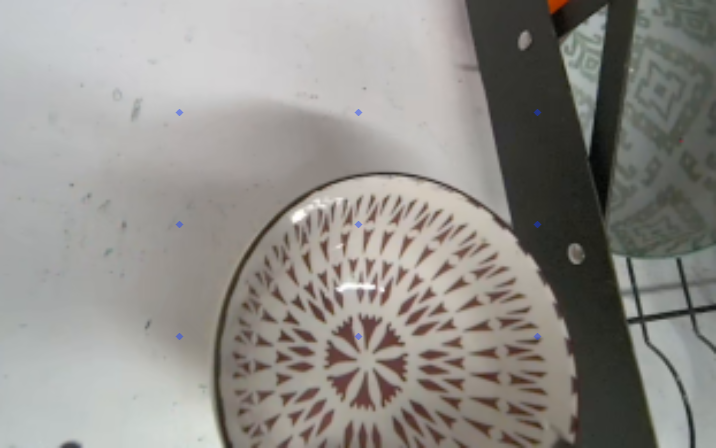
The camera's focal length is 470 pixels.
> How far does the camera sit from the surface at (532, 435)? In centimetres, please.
16.1 cm.
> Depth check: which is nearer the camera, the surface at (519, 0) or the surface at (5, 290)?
The surface at (5, 290).
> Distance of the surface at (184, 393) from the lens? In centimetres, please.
19.3 cm.
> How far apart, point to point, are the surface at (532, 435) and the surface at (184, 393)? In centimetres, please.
13.2 cm.
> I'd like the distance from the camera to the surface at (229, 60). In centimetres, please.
23.1 cm.
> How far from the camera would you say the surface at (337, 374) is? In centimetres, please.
18.4 cm.
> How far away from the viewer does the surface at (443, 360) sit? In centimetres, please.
19.1 cm.
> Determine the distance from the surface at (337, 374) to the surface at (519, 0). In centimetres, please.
18.1 cm.
